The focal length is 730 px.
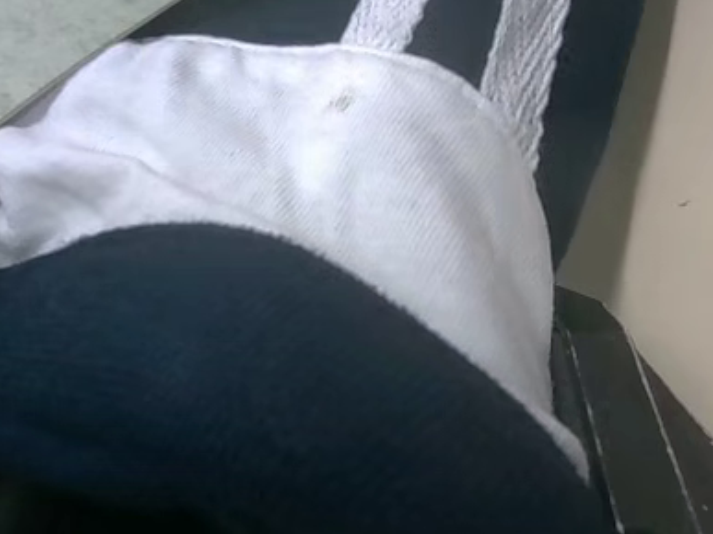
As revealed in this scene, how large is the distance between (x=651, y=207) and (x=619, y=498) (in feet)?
0.151

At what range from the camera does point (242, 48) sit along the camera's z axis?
0.312ft

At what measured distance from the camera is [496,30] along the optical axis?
90 mm

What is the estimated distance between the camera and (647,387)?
7.9cm

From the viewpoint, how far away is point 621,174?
93 millimetres

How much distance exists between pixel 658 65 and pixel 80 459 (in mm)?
98

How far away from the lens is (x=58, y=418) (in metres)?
0.063

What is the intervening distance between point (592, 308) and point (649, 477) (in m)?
0.032

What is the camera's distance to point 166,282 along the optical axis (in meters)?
0.064

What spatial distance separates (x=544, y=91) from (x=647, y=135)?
0.072ft

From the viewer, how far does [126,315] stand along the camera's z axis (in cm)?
6.3

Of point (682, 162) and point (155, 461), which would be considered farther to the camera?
point (682, 162)

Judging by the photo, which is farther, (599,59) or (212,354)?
(599,59)

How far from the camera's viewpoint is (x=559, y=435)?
6.5cm

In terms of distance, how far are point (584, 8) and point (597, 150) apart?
0.070 ft

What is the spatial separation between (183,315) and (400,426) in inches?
0.80

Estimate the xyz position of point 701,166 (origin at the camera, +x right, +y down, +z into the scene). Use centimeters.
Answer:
(5.3, -1.6, 10.7)

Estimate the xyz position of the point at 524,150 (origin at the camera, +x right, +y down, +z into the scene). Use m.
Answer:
(0.020, -0.014, 0.084)

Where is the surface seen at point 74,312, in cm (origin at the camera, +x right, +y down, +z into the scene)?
(-2.4, 0.4, 6.5)

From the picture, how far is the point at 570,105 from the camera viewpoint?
90 mm
